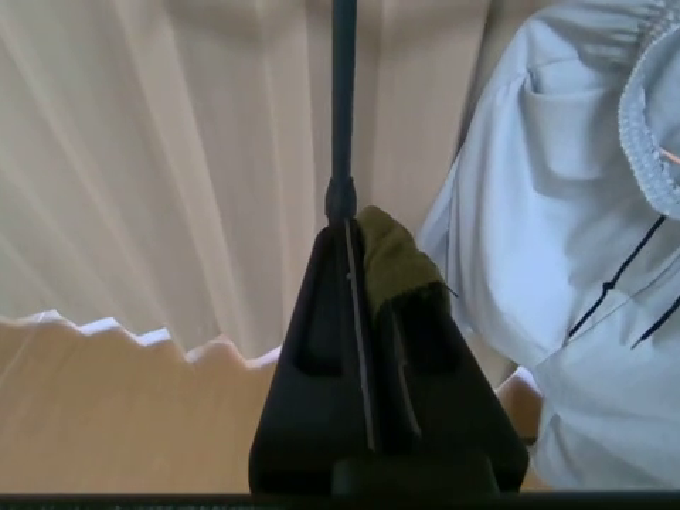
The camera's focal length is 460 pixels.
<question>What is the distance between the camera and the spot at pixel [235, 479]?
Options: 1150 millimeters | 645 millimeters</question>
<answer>1150 millimeters</answer>
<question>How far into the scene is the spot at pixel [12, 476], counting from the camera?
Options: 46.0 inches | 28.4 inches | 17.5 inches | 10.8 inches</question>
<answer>46.0 inches</answer>
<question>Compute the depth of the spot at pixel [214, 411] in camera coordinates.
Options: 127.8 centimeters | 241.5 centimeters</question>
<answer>127.8 centimeters</answer>
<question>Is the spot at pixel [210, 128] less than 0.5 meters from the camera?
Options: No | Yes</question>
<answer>No</answer>
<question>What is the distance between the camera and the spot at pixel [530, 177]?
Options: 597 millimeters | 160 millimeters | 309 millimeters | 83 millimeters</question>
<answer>597 millimeters</answer>
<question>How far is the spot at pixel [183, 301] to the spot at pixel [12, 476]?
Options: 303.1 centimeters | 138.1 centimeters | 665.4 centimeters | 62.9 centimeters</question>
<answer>62.9 centimeters</answer>
